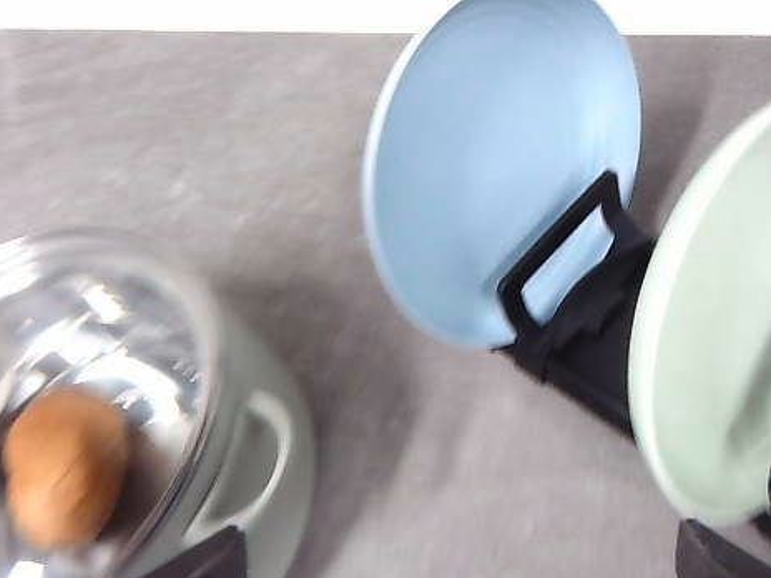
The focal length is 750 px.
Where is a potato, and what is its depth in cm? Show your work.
Location: (68, 440)
Opposite edges: (66, 389), (66, 545)
Span in pixels = 545 − 389 = 156 px
Real span ≈ 8.7 cm
Distance from the camera = focal length × real span ÷ span in pixels = 750 × 8.7 ÷ 156 = 41.8 cm
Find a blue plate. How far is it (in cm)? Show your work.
Location: (507, 105)
Opposite edges: (386, 282), (605, 15)
Span in pixels = √((605 − 386)² + (282 − 15)²) = 345 px
Real span ≈ 18.9 cm
Distance from the camera = focal length × real span ÷ span in pixels = 750 × 18.9 ÷ 345 = 41.1 cm
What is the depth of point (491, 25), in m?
0.388
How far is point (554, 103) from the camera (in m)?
0.441
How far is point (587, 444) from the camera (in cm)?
44.8
